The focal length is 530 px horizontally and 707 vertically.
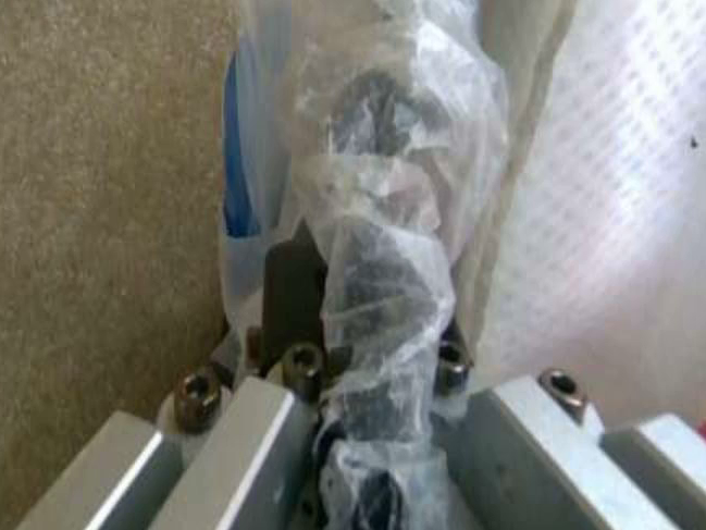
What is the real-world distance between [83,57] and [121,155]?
0.191 feet

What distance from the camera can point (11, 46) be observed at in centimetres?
32.5

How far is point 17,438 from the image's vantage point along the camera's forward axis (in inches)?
11.92

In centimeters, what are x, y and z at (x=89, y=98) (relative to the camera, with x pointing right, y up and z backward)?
(-18.0, 8.5, -34.0)

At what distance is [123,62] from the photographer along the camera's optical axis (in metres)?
0.351

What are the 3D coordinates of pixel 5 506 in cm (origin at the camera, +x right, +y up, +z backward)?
(-20.8, -10.9, -29.8)

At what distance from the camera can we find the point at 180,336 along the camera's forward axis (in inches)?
13.60

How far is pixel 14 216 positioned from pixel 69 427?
10.7 cm

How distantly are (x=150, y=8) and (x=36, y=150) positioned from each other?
110 mm

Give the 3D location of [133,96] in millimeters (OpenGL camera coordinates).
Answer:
(-153, 88, -351)

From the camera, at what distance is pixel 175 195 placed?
35.4cm

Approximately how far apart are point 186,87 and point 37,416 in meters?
0.191

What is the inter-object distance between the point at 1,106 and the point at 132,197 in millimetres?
95

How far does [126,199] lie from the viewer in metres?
0.342

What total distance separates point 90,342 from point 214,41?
18.2 cm

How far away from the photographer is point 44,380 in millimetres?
312

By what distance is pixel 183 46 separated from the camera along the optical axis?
1.206 ft

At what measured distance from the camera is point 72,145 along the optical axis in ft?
1.091
